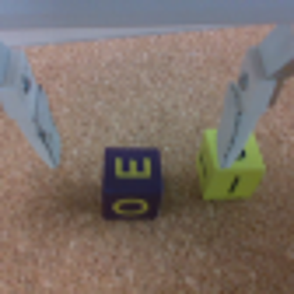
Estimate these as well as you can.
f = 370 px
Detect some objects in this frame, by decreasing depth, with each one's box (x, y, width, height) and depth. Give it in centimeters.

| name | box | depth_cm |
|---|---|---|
| yellow-green letter cube | [196, 130, 70, 70] | 23.2 |
| purple letter cube | [102, 147, 62, 73] | 21.9 |

